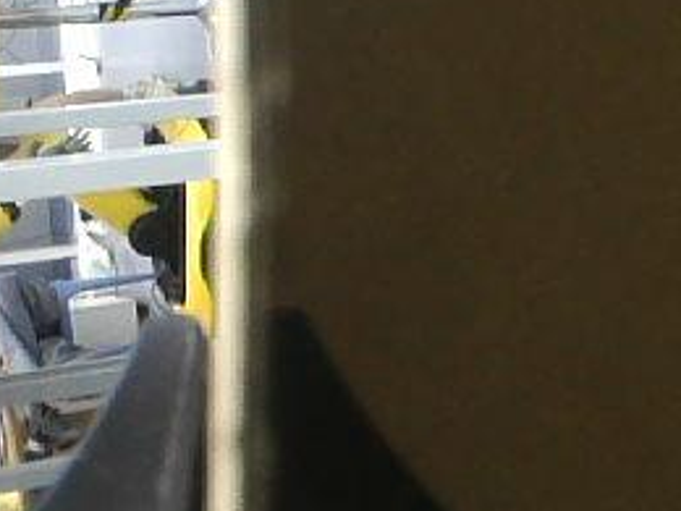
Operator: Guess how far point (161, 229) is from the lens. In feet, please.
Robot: 12.0
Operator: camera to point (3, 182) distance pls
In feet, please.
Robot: 5.7
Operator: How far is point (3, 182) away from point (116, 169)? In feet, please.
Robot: 0.5
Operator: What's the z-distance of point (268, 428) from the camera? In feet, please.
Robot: 0.3
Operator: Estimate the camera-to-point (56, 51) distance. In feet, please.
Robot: 14.1
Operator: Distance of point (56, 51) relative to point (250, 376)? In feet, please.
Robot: 14.3
